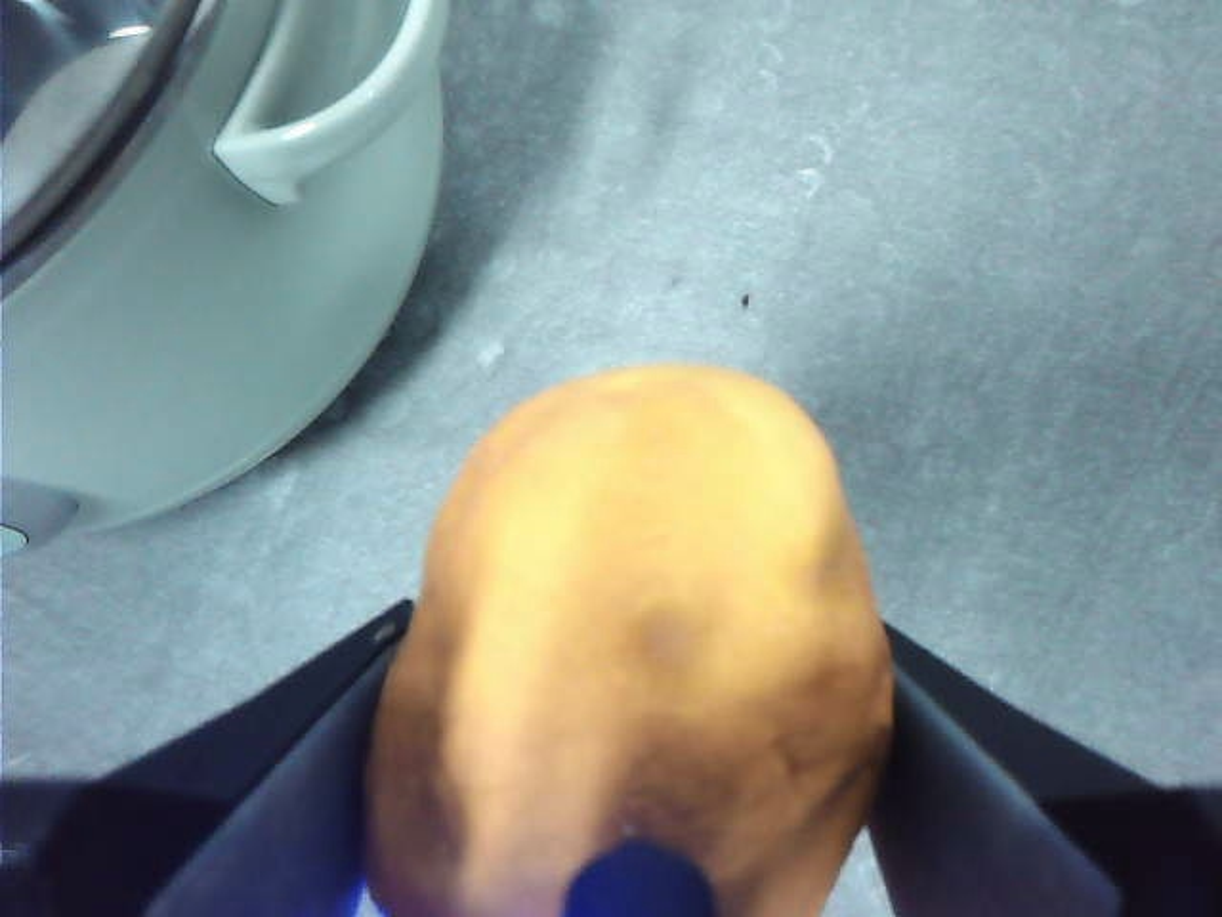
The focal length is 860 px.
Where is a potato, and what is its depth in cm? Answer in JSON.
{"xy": [640, 652], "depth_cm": 8.0}
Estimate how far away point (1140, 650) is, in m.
0.252
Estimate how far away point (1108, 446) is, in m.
0.263
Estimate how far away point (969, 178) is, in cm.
28.4
